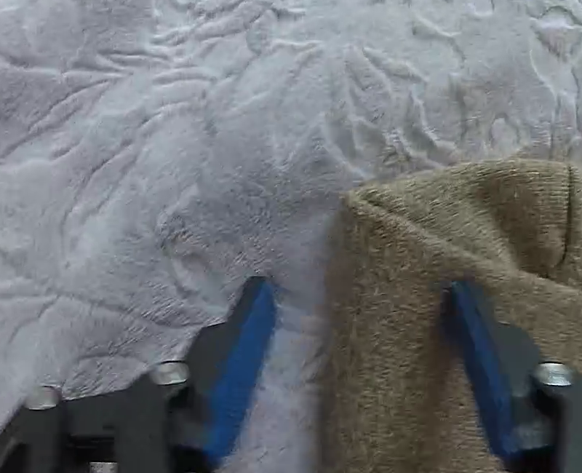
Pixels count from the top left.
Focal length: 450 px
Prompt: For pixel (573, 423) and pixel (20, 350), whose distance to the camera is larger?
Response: Pixel (20, 350).

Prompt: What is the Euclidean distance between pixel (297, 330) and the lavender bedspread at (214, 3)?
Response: 116 mm.

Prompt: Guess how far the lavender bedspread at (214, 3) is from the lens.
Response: 146 mm.

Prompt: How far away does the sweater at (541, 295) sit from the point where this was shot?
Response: 131 mm.

